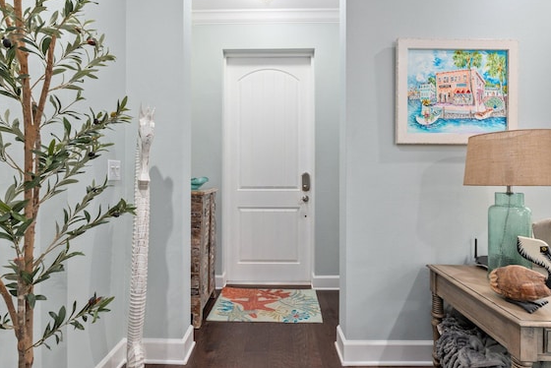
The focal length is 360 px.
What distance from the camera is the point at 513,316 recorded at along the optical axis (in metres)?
1.35

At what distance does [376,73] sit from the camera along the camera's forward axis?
2156 mm

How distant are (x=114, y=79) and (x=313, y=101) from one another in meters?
2.04

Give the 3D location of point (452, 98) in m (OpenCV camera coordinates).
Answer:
(1.05, -0.51, 2.12)

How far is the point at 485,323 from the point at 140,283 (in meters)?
1.60

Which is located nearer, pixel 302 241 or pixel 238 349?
pixel 238 349

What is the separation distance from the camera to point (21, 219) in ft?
2.81

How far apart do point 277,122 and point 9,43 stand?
286cm

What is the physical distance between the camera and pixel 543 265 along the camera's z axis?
4.95 feet

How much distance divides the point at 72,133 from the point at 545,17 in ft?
9.05

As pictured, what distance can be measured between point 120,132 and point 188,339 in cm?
136

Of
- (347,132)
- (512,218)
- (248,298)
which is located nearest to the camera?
(512,218)

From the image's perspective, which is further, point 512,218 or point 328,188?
point 328,188

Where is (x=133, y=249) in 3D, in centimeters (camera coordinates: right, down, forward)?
(-72, 33, 181)

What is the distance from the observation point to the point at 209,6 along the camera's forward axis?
11.1 ft

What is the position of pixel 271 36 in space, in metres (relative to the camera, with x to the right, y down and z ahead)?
(-0.04, -1.45, 3.48)

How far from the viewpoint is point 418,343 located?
2178mm

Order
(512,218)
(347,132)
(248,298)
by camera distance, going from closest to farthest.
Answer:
(512,218)
(347,132)
(248,298)

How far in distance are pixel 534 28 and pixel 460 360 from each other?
1959mm

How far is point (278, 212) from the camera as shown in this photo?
145 inches

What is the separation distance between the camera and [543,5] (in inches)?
84.4

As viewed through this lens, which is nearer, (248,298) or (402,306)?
(402,306)

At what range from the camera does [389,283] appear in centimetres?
218
